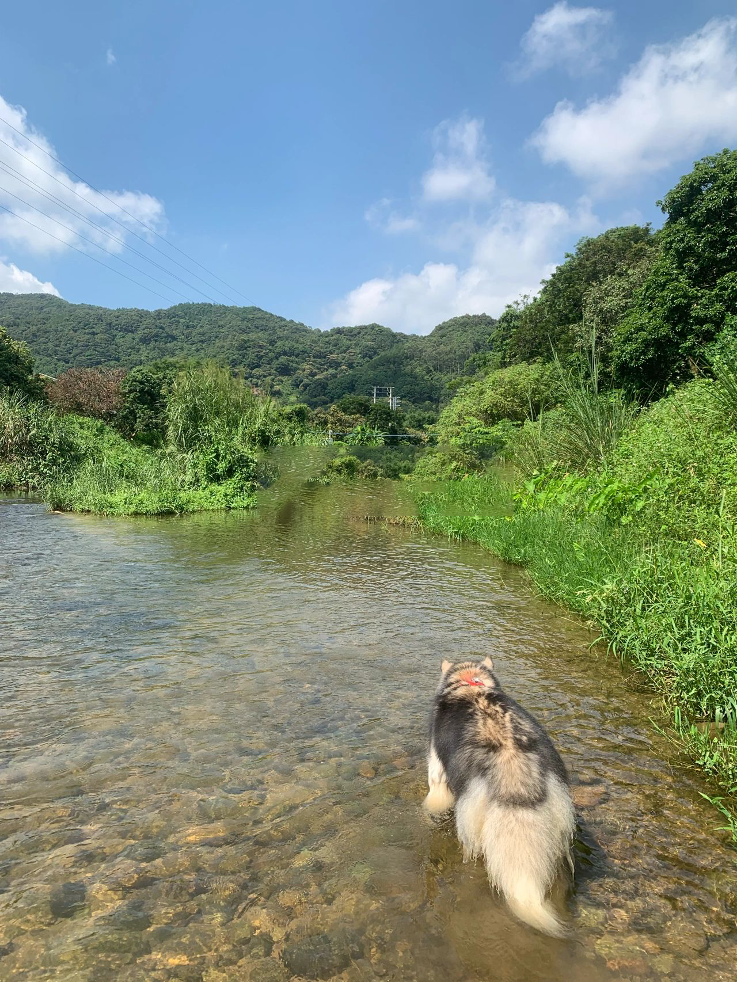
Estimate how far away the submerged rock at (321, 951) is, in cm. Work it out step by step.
Edges: (284, 964), (359, 948)
Actual span ≈ 27.4 cm
Span in pixels = √((359 - 284)² + (964 - 948)²) = 77 px
Focal length ≈ 560 px
Depth = focal length · actual span / span in pixels = 560 · 27.4 / 77 = 199.3 cm
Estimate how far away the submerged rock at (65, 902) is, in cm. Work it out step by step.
Edges: (49, 899), (85, 899)
Actual span ≈ 14.2 cm
Span in pixels = 85 - 49 = 36 px
Depth = focal length · actual span / span in pixels = 560 · 14.2 / 36 = 220.9 cm
